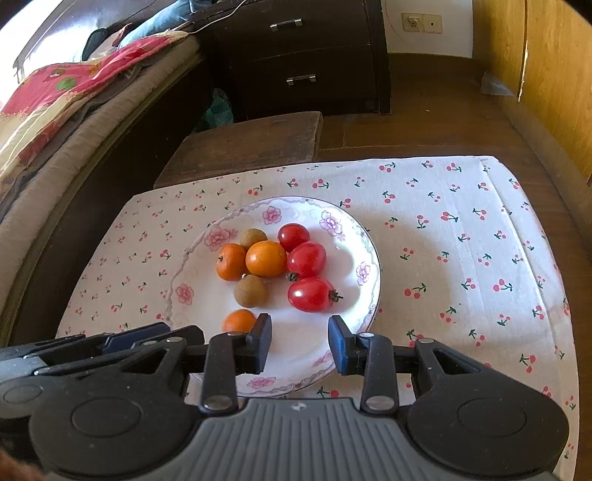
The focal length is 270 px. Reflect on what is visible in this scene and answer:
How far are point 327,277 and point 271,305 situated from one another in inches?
2.10

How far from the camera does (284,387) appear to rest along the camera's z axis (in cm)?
16.6

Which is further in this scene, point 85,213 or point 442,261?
point 85,213

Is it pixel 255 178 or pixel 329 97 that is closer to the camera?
pixel 255 178

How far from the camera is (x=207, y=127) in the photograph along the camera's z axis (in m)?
0.756

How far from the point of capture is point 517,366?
0.491ft

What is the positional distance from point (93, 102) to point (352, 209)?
0.529 metres

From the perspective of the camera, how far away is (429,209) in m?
0.255

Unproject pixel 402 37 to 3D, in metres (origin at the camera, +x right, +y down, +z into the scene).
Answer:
(0.432, -0.925, 0.808)

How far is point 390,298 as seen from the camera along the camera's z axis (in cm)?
21.6

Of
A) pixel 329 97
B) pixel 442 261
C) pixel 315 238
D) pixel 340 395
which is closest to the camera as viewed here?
pixel 340 395

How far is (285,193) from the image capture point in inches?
12.44

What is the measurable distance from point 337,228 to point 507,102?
980 millimetres

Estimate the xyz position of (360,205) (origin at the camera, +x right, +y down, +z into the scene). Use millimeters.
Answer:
(66, -57, 282)

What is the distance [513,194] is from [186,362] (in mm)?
333

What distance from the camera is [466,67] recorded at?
81.7cm

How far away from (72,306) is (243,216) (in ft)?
0.951

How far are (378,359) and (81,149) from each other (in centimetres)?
52.8

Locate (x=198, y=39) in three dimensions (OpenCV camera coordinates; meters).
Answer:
(-0.311, -0.687, 0.615)

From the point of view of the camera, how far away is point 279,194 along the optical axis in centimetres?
31.7

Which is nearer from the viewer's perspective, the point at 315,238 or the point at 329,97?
the point at 315,238

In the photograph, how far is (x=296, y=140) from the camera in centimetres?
38.2

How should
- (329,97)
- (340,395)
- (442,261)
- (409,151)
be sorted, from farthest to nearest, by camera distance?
(329,97), (409,151), (442,261), (340,395)
